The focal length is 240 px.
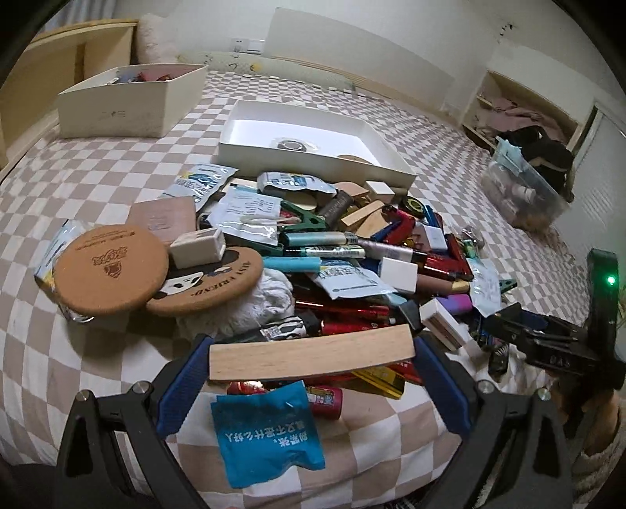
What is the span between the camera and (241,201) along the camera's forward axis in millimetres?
237

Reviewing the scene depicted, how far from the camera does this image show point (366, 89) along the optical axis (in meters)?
1.07

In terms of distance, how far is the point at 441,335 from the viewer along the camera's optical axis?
19.7cm

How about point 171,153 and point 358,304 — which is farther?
point 171,153

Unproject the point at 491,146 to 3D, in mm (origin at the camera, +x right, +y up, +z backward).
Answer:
(1173, 792, -1083)

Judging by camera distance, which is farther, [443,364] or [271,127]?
[271,127]

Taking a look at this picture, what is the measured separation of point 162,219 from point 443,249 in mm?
334

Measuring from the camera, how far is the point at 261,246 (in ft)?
0.68

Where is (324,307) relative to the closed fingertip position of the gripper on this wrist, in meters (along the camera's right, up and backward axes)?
(0.011, 0.004, -0.060)

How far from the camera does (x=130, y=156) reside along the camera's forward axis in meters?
0.27

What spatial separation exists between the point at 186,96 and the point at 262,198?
38.5cm

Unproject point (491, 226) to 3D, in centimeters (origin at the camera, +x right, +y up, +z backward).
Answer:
(43.9, 10.2, -45.6)

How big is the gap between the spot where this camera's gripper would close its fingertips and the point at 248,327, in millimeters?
48

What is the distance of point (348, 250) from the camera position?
22.9 centimetres

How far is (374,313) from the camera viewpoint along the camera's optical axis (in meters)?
0.19

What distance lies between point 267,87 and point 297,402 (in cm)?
98.7

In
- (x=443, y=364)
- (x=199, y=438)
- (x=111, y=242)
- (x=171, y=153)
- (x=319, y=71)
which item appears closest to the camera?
(x=443, y=364)

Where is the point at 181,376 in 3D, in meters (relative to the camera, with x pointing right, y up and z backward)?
(-0.049, -0.041, -0.075)

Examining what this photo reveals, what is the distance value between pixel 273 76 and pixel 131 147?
2.796ft

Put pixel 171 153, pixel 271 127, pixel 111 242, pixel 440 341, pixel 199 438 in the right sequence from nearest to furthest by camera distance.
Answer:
pixel 199 438
pixel 111 242
pixel 440 341
pixel 171 153
pixel 271 127

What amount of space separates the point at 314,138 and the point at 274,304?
421mm

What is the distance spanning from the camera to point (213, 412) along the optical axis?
123 millimetres

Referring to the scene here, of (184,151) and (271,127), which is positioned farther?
(271,127)

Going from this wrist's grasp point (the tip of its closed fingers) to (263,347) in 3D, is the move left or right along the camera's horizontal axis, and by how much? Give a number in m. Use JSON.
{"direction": "left", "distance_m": 0.021}

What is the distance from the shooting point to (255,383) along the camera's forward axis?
143 mm

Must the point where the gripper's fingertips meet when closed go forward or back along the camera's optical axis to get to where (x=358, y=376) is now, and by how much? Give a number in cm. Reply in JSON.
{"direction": "forward", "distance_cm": 3.1}

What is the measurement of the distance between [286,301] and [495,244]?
1.568 feet
